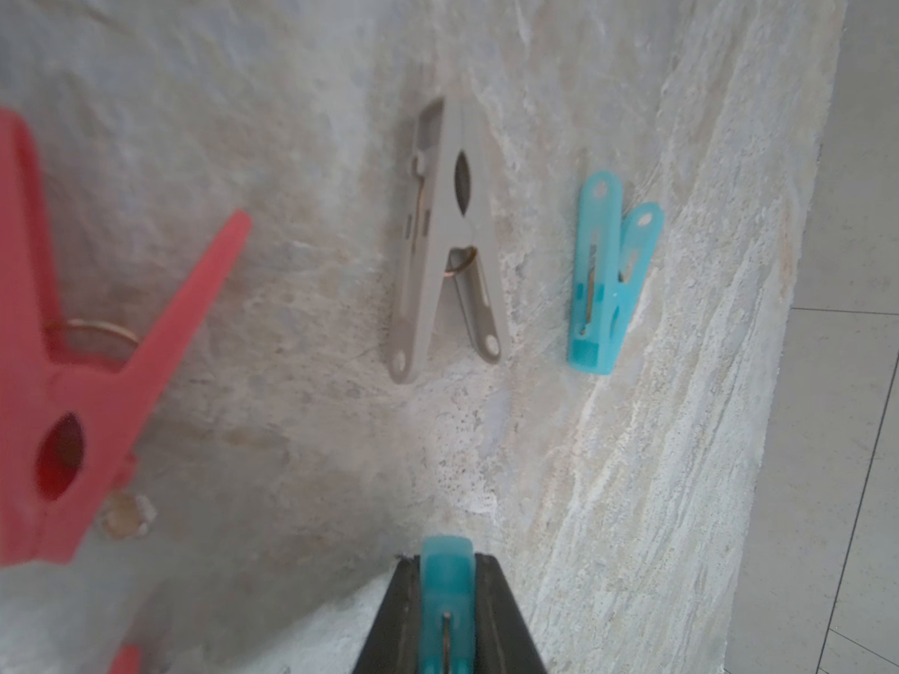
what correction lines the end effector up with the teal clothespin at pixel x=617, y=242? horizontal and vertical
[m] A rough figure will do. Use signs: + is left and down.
-0.05, -0.07
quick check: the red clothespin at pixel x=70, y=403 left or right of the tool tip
left
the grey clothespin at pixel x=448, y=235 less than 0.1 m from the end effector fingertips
Yes.
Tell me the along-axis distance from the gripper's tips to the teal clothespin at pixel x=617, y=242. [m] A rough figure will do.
0.06
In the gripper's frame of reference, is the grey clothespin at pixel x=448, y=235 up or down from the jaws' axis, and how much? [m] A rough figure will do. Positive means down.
-0.07
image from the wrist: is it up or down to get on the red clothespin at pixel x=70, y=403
up
